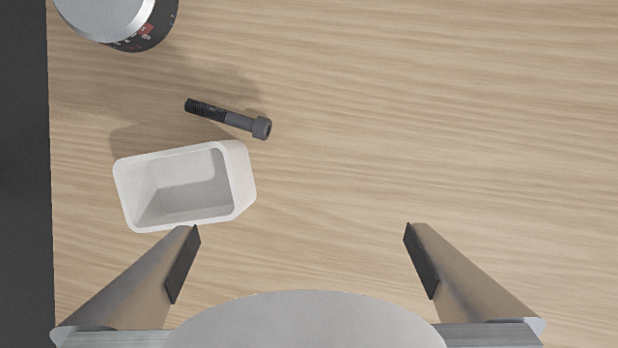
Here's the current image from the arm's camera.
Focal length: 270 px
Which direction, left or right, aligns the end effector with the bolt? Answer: left
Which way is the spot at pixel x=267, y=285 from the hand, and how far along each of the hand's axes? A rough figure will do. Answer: left 3 cm, down 14 cm, forward 9 cm
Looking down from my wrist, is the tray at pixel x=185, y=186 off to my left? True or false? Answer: true
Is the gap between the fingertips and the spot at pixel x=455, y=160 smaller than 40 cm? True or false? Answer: true
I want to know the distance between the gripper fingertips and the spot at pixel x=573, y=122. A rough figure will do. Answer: about 23 cm
